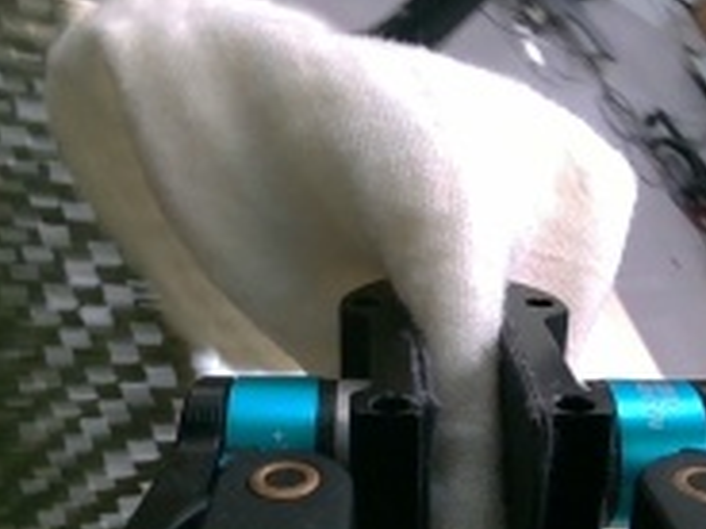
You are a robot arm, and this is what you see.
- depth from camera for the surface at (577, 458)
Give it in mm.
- 75mm
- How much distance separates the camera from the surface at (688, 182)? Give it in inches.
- 137.6in
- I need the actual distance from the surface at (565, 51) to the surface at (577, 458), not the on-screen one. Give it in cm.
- 339.3cm
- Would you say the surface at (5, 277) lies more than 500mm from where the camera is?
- no
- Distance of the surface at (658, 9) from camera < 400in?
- yes
